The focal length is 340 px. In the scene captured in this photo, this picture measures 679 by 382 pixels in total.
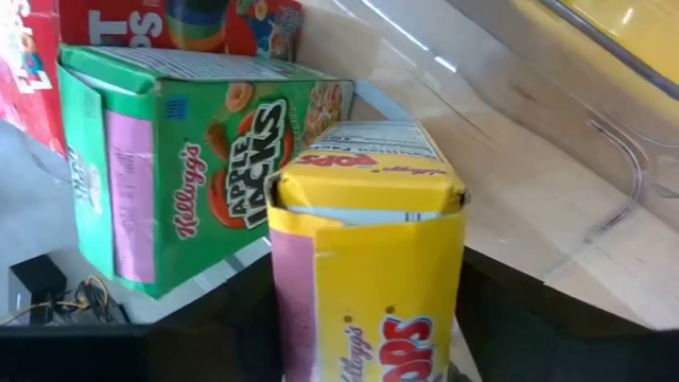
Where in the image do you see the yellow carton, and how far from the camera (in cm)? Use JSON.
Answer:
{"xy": [365, 281], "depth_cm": 6.7}

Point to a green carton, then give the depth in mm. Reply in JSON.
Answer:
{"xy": [170, 169], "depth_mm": 95}

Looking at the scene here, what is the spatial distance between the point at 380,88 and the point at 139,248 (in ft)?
0.447

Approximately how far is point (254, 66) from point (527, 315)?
0.412 feet

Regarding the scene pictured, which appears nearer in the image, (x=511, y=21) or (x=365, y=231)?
(x=365, y=231)

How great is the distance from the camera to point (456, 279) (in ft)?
0.231

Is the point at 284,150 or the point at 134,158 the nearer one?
the point at 134,158

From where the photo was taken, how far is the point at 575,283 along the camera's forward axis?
167mm

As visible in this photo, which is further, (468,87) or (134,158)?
(468,87)

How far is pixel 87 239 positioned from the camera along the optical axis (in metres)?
0.108

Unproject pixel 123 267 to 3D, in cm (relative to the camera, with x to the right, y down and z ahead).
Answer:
(-6.6, 2.2, 10.2)

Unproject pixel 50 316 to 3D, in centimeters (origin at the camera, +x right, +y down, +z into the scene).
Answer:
(-194.1, 81.3, 225.8)

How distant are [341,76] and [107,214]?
134mm

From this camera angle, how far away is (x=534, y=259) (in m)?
0.173

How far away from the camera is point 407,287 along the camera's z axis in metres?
0.067

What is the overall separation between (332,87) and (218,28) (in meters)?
0.054

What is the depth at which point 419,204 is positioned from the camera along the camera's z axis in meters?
0.063

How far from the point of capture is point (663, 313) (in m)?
0.154

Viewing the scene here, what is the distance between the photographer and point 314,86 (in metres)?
0.146
